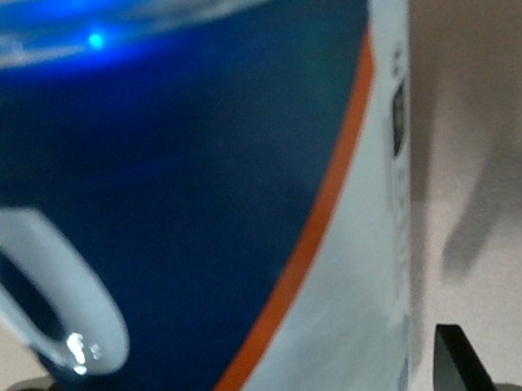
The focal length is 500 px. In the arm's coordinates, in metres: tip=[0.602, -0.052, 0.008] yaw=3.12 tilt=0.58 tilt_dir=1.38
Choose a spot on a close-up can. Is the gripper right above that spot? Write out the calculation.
Close-up can: pixel (198, 234)
Spot straight below the gripper: (294, 309)
Offset right in the image: about -0.008 m
Offset up in the image: about 0.083 m
Image right, in the arm's axes = (cos(yaw), sin(yaw)) = (cos(3.12), sin(3.12)) = (-1.000, 0.022)
Image up, in the arm's axes = (-sin(yaw), cos(yaw)) = (-0.022, -1.000)
Move = offset right * image right + offset up * image up = -0.008 * (-1.000, 0.022) + 0.083 * (-0.022, -1.000) = (0.006, -0.083) m
New position = tip + move = (0.602, -0.052) + (0.006, -0.083) = (0.608, -0.135) m
Distance to move = sqrt(0.006^2 + (-0.083)^2) = 0.083 m
Lined up (within 0.02 m)? 0.083 >= 0.02, so no
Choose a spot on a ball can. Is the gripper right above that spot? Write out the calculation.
Ball can: pixel (224, 183)
Spot straight below the gripper: (294, 309)
Offset right in the image: about -0.003 m
Offset up in the image: about 0.090 m
Image right, in the arm's axes = (cos(yaw), sin(yaw)) = (cos(3.12), sin(3.12)) = (-1.000, 0.022)
Image up, in the arm's axes = (-sin(yaw), cos(yaw)) = (-0.022, -1.000)
Move = offset right * image right + offset up * image up = -0.003 * (-1.000, 0.022) + 0.090 * (-0.022, -1.000) = (0.001, -0.090) m
New position = tip + move = (0.602, -0.052) + (0.001, -0.090) = (0.603, -0.142) m
Distance to move = sqrt(0.001^2 + (-0.090)^2) = 0.090 m
Lined up (within 0.02 m)? 0.090 >= 0.02, so no
